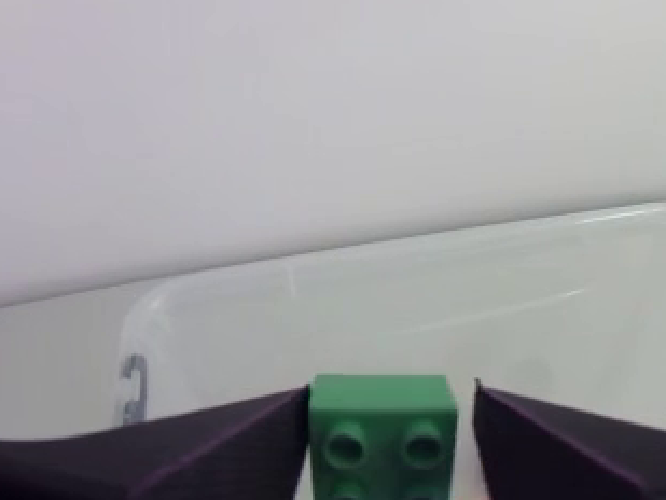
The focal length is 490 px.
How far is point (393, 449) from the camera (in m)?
0.097
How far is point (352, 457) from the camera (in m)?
0.096
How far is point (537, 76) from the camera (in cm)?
44.8
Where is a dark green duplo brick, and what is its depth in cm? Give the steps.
Pixel: (380, 414)
Endpoints: (311, 449), (453, 449)
Apparent span = 453 − 311 = 142 px
True span ≈ 3.0 cm
Distance = focal length × true span / apparent span = 490 × 3.0 / 142 = 10.4 cm
